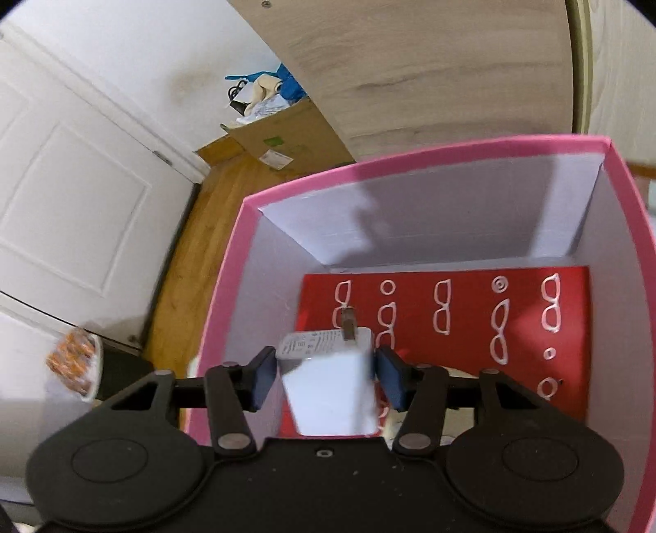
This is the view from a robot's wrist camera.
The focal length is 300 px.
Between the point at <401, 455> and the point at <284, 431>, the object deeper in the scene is the point at <284, 431>.
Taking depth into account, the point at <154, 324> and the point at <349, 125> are 96.9 centimetres apart.
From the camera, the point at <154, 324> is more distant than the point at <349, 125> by 50.7 centimetres.
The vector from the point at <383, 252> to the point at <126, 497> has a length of 20.0 centimetres.
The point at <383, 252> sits 21.0 centimetres from the camera.
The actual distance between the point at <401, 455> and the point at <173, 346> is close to 101.0 centimetres.
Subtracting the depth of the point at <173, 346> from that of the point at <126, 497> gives -87.4 centimetres.
